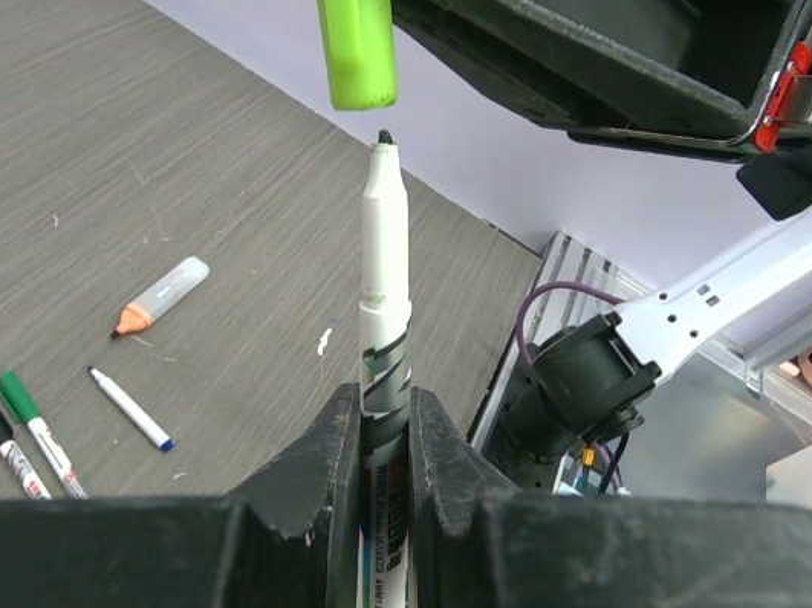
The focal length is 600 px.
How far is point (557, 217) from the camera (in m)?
0.754
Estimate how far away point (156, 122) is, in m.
0.611
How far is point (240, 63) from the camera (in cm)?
73.5
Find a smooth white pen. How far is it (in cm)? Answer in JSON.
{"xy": [104, 382], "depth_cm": 43.3}
